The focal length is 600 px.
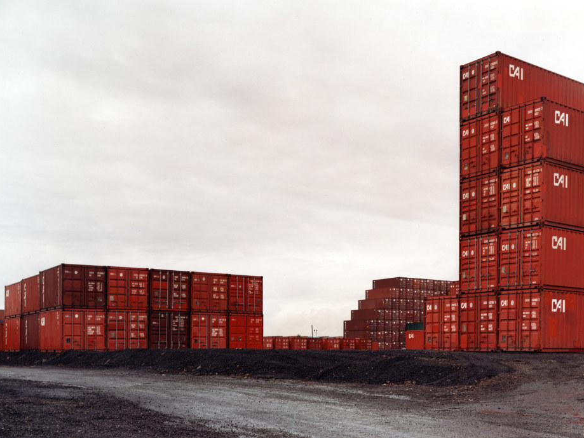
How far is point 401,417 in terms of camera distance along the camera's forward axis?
12.3 meters

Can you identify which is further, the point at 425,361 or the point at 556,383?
the point at 425,361

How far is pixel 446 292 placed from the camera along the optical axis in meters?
58.3

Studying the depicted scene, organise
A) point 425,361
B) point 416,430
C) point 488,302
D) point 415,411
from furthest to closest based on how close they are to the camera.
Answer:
1. point 488,302
2. point 425,361
3. point 415,411
4. point 416,430

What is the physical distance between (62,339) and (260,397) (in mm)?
22603

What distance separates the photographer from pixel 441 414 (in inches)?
503

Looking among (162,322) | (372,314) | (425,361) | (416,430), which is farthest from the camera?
(372,314)

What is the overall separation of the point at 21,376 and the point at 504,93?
76.2 feet

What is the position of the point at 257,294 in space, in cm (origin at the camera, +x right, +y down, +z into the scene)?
(-232, 508, 4094)

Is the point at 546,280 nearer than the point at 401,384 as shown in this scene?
No

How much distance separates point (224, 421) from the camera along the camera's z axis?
11.6 metres

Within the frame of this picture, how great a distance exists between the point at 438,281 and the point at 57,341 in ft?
122

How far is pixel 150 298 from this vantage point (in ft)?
123

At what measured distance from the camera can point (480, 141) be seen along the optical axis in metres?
27.0

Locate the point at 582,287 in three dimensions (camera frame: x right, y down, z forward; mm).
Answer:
(12214, 2888, 25418)

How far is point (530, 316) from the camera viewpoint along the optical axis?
2399 cm

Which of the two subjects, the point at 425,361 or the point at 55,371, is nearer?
the point at 425,361

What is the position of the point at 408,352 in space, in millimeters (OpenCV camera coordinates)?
(4563, 5238, 23727)

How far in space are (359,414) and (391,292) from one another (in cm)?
4451

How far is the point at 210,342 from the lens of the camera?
1537 inches

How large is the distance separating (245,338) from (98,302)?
32.3 ft

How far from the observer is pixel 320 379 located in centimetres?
2189

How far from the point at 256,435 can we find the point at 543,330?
1702cm
